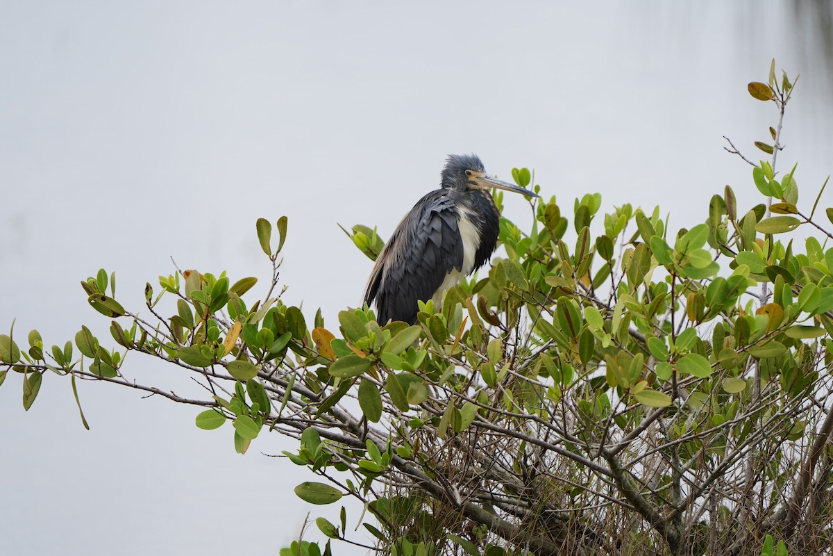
Please report the distance between the lens and the tricolored heron. Report lengths in m. Just the number.
1.73
